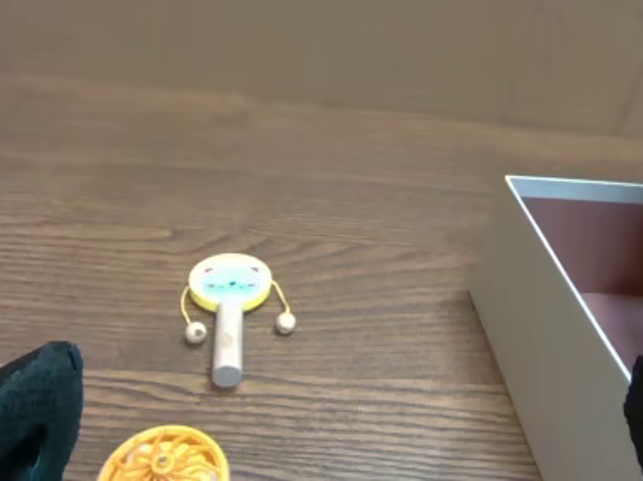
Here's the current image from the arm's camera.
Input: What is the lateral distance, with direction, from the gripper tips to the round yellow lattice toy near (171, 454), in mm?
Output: Left 76 mm.
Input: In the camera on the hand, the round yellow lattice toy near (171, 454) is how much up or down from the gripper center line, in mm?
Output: Down 131 mm.
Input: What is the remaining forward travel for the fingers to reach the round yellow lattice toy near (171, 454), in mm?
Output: 82 mm.
